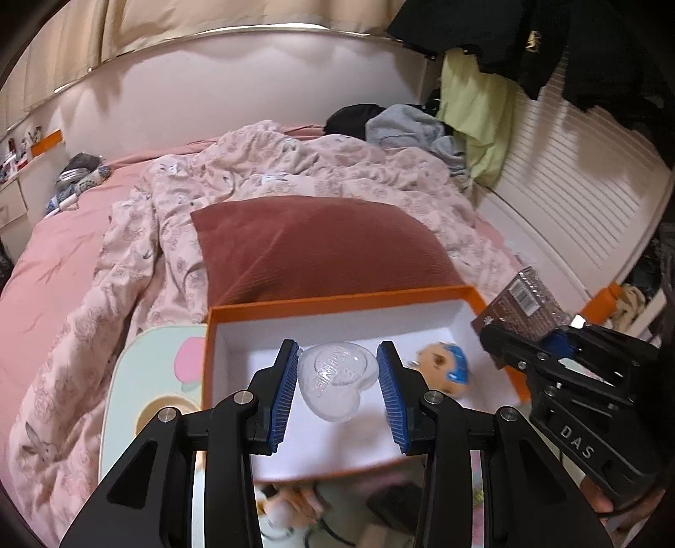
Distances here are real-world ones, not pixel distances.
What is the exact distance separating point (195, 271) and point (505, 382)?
17.50 inches

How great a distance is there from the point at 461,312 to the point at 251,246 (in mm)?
241

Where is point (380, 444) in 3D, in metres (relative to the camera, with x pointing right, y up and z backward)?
(0.036, -0.131, -0.177)

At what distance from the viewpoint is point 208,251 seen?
34.2cm

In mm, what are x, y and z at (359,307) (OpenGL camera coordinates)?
(20, -21, -215)

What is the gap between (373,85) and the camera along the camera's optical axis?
95.4 cm

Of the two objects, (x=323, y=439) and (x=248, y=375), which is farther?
(x=248, y=375)

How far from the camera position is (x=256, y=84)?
0.843 meters

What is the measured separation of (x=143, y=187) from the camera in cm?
56.9

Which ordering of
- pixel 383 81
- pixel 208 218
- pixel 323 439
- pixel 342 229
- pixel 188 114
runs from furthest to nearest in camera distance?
pixel 383 81, pixel 188 114, pixel 208 218, pixel 342 229, pixel 323 439

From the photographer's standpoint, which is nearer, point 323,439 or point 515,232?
point 323,439

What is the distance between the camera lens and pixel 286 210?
0.303 meters

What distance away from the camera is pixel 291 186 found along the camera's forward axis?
1.574 feet

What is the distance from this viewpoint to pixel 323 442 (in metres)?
0.178

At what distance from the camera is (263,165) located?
0.703 metres

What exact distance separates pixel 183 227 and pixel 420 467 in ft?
1.768

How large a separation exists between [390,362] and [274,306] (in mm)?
119

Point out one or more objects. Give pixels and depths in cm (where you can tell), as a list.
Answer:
- orange box [338,300]: 20.4 cm
- clear heart-shaped case [338,382]
- dark red cushion [321,245]: 26.6 cm
- pale green table [127,380]: 18.4 cm
